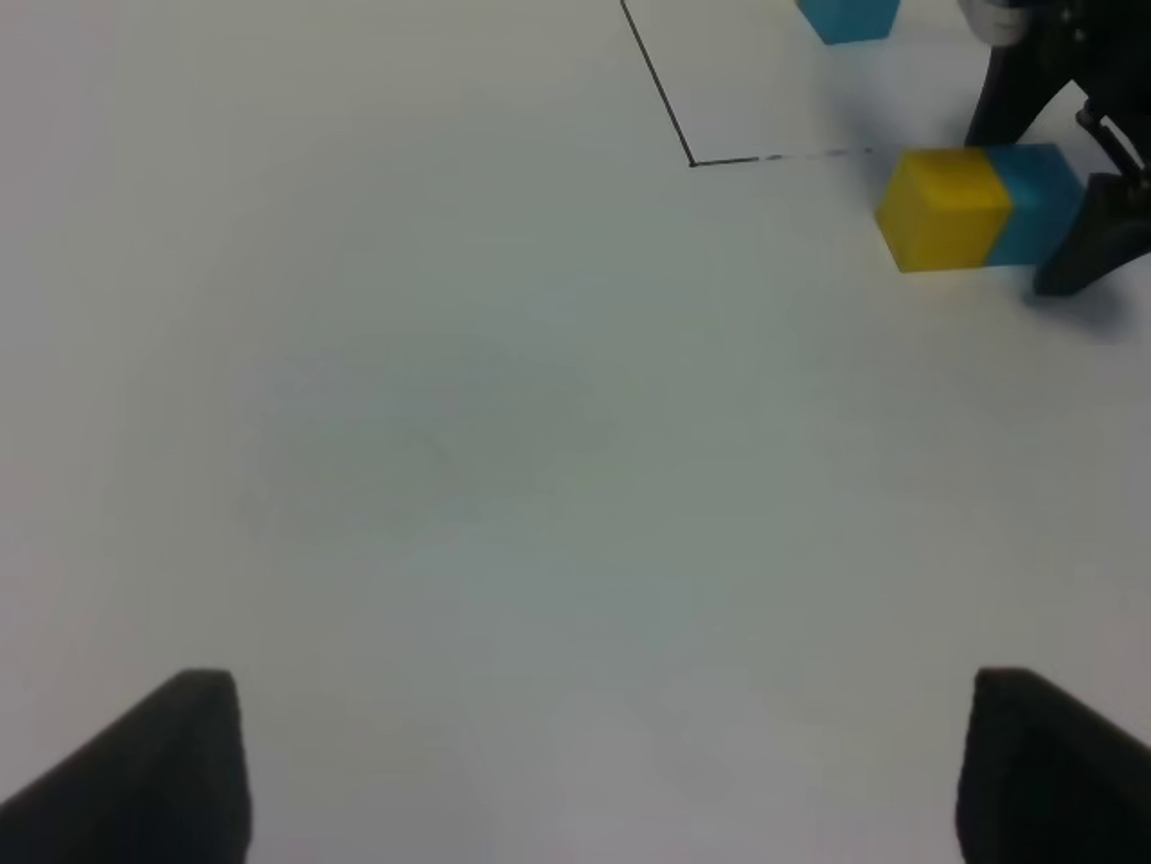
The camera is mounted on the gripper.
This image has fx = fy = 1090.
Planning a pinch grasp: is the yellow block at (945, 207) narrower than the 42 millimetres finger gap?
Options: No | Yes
No
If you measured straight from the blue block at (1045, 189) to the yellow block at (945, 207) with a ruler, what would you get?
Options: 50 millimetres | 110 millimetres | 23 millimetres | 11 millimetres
50 millimetres
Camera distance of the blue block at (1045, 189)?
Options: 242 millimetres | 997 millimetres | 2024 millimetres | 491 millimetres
491 millimetres
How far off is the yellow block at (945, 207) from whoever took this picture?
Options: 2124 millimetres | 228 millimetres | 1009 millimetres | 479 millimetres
479 millimetres
